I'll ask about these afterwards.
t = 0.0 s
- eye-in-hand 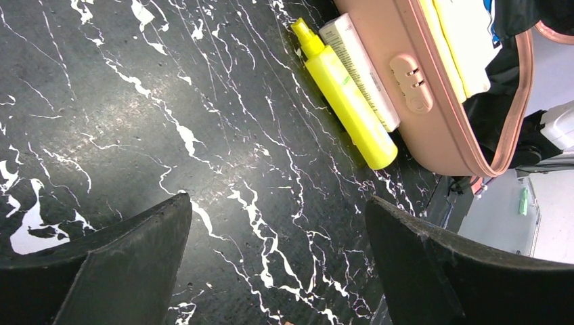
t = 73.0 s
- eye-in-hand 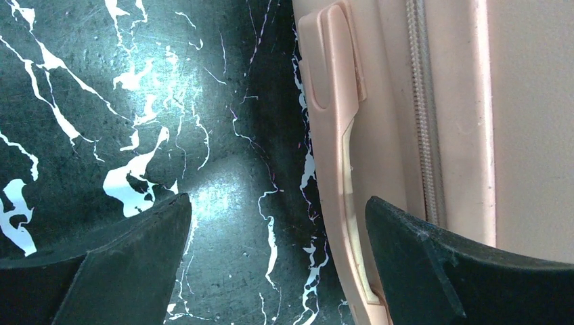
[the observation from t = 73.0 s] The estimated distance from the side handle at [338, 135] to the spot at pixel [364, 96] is 2.3 centimetres.
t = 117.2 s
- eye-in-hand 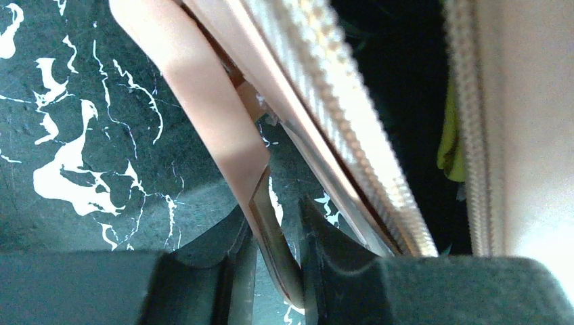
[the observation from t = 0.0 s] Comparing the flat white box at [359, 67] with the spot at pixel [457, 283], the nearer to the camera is the spot at pixel [457, 283].
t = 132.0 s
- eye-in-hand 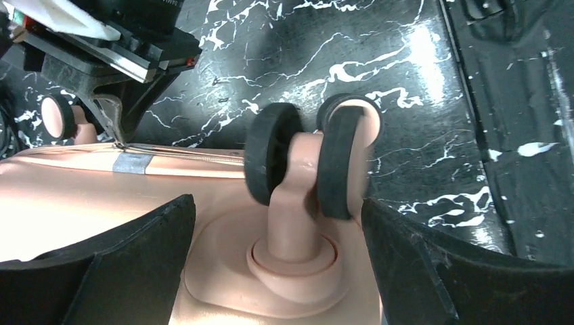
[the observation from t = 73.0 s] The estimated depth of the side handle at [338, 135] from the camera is 14.0 centimetres.
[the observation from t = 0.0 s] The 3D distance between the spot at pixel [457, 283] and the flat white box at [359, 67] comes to 33.4 centimetres.
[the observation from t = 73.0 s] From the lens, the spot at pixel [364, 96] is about 14.2 centimetres away.
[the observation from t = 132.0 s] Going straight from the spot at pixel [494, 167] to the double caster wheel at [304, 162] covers 25.1 centimetres.
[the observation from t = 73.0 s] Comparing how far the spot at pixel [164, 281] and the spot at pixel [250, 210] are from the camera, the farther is the spot at pixel [250, 210].
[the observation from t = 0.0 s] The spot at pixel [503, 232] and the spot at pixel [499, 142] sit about 42.0 centimetres from each other.
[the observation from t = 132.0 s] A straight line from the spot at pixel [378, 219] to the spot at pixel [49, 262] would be 10.9 centimetres long.
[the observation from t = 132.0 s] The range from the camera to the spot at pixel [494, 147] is 28.0 centimetres.
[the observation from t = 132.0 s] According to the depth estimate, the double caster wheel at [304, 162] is 13.3 centimetres from the camera.
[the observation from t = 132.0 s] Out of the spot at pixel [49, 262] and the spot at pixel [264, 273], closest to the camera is the spot at pixel [49, 262].
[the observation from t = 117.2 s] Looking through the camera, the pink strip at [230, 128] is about 8.3 centimetres away.
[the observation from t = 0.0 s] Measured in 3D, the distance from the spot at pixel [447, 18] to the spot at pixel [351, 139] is 19.6 centimetres.
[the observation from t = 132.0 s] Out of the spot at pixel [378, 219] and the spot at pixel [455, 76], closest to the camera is the spot at pixel [378, 219].
